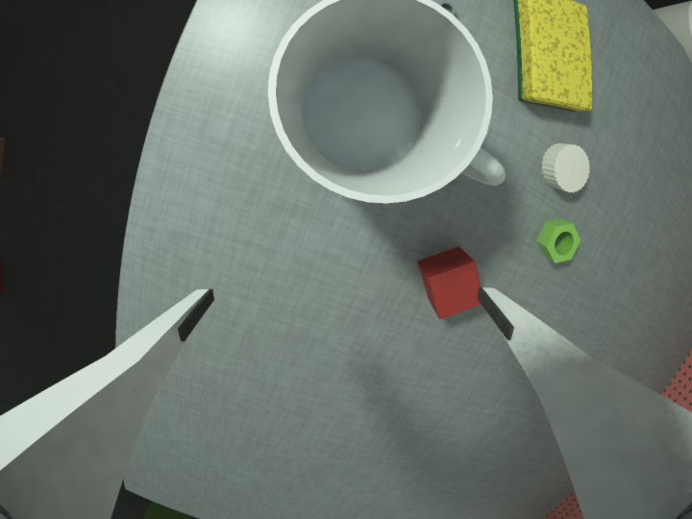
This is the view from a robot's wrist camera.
the sponge at (554, 54) range from camera ... 186 millimetres
depth reading for the nut at (448, 6) ... 193 millimetres
depth to the block at (450, 282) ... 231 millimetres
measured depth of the mug at (383, 99) ... 218 millimetres
